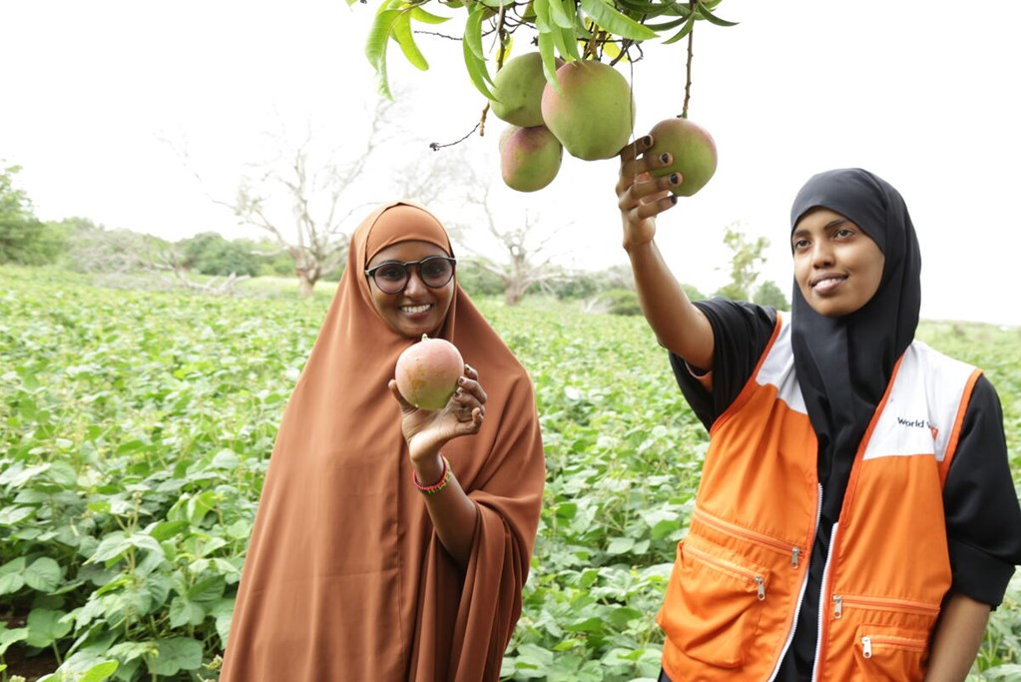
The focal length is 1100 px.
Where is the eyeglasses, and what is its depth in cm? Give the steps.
Location: (402, 274)
Edges: (365, 276), (453, 268)
Apparent size = sqrt((453 - 365)^2 + (276 - 268)^2) = 88 px
Real size: about 15.1 cm
Depth = focal length * real size / apparent size = 1100 * 15.1 / 88 = 188.8 cm
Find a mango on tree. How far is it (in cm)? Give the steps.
Location: (589, 109)
Edges: (571, 62), (609, 157)
Apparent size = sqrt((609 - 571)^2 + (157 - 62)^2) = 102 px
Real size: about 10.8 cm
Depth = focal length * real size / apparent size = 1100 * 10.8 / 102 = 116.5 cm
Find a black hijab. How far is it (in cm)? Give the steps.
Location: (860, 334)
Edges: (830, 517), (873, 175)
Apparent size = sqrt((873 - 830)^2 + (517 - 175)^2) = 345 px
Real size: about 50.2 cm
Depth = focal length * real size / apparent size = 1100 * 50.2 / 345 = 160.1 cm
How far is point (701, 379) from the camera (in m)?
1.71
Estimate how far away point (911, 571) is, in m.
1.51
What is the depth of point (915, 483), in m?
1.53
